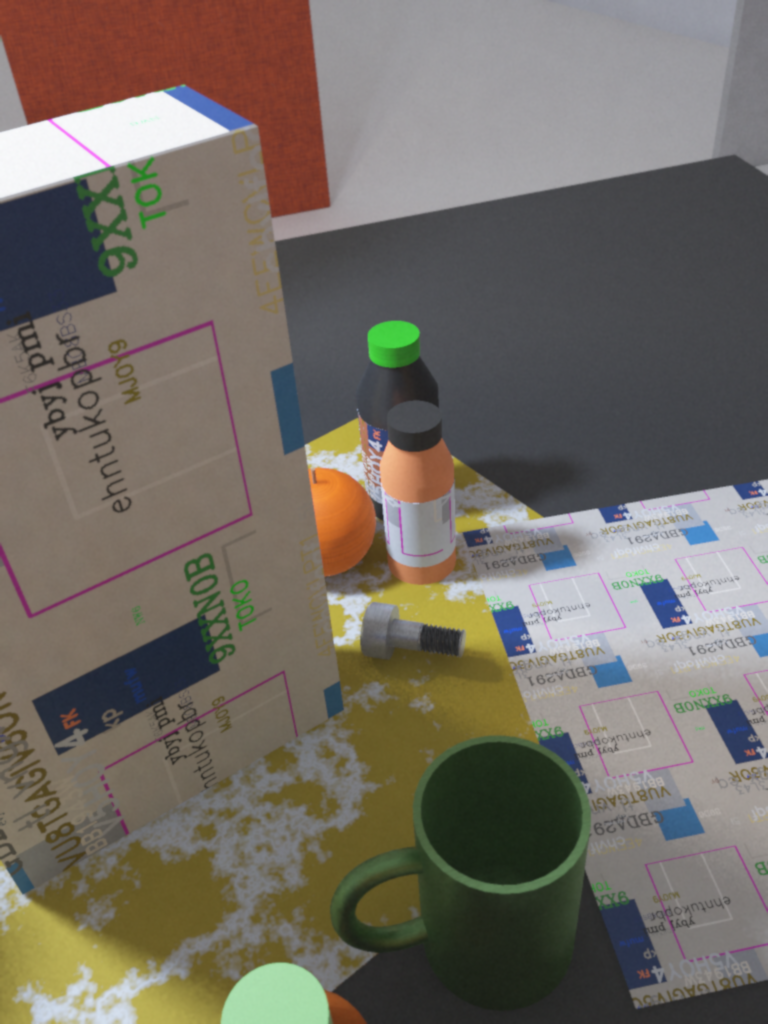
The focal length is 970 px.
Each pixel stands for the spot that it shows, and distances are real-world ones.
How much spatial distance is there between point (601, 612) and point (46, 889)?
325 mm

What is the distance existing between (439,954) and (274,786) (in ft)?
0.421

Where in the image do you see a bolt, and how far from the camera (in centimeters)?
(405, 634), 52.8 centimeters

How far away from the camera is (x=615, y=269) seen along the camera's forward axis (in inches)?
34.10

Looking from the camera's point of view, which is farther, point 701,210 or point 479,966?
point 701,210

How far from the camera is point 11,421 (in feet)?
1.053

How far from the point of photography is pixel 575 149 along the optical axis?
112.05 inches

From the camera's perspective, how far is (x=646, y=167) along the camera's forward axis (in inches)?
106.95

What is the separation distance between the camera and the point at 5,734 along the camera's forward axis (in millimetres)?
392

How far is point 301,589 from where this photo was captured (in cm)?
44.7

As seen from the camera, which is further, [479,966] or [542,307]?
[542,307]

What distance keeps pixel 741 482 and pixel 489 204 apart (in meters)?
0.472

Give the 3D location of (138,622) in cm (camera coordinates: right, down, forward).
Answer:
(-10.1, 4.6, 40.1)

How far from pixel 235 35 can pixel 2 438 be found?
2289 mm

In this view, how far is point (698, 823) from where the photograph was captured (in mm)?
456

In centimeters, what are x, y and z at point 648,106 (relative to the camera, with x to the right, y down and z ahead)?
(83.8, -128.4, 307.0)

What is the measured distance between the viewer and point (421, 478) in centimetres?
53.3

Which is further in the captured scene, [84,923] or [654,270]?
[654,270]
